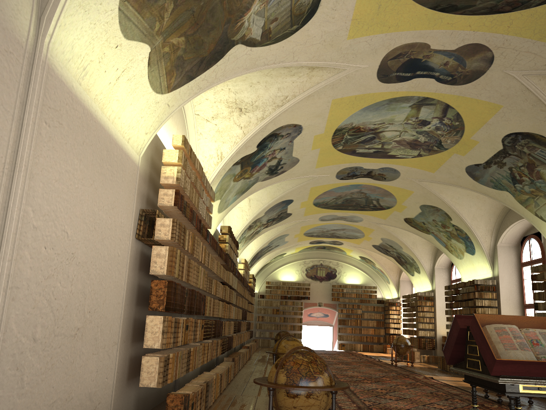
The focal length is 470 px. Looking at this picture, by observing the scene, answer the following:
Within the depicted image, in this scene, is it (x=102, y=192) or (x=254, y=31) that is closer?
(x=102, y=192)

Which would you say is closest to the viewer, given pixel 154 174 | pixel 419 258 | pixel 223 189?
pixel 154 174

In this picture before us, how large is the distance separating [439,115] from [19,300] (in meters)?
11.6

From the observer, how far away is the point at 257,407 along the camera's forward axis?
9869mm

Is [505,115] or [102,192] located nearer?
[102,192]

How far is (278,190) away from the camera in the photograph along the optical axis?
1868 cm

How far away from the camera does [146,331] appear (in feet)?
24.0

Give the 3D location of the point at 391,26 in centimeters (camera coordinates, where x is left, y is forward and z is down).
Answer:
(-229, 911, -361)

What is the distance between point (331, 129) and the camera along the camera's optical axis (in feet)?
44.9

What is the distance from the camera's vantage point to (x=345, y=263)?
37.1m

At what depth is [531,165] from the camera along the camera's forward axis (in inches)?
529

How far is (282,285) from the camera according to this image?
36.8 metres

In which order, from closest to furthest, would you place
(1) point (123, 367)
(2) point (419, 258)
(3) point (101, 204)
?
(3) point (101, 204) < (1) point (123, 367) < (2) point (419, 258)

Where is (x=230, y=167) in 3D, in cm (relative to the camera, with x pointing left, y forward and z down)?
(113, 1247, -124)

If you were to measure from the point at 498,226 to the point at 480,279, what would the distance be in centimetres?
279

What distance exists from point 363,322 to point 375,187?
59.7ft

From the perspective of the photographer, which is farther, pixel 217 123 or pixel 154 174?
pixel 217 123

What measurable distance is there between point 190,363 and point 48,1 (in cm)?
722

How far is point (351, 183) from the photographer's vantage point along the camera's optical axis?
769 inches

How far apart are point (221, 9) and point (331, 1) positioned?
7.16ft

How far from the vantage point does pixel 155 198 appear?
8813 mm

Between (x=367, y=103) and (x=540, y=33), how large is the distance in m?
4.28

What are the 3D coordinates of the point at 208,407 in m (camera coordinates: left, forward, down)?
(1.28, 9.31, 3.79)
